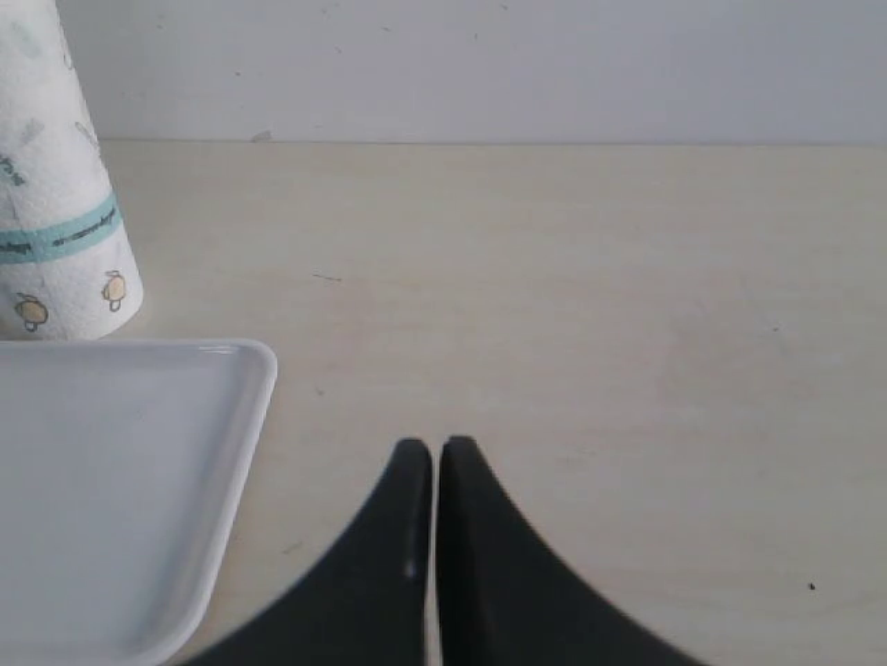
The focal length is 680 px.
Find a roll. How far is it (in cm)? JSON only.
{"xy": [63, 208], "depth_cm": 38.0}
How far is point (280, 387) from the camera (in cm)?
38.8
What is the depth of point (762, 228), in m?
0.520
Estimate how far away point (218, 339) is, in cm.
42.5
